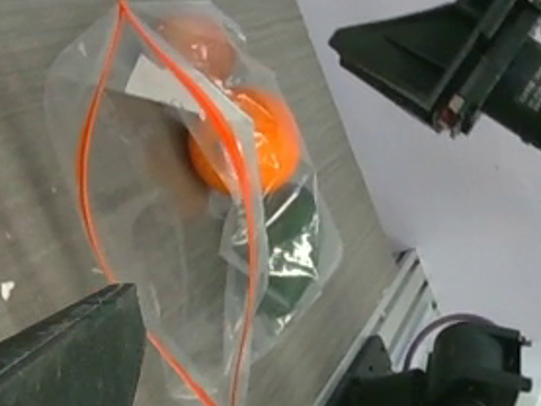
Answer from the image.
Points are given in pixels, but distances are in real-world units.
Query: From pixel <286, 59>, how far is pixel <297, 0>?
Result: 13.2 centimetres.
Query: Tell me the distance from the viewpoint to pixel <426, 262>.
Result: 92.5 centimetres.
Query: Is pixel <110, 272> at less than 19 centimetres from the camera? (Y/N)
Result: N.
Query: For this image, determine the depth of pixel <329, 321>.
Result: 66.9 centimetres.
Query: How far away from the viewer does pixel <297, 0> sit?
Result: 85.4 centimetres.
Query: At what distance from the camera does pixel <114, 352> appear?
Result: 13.7 centimetres.
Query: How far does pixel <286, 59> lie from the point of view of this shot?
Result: 75.4 centimetres.
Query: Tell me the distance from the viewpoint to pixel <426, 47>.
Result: 45.4 centimetres.
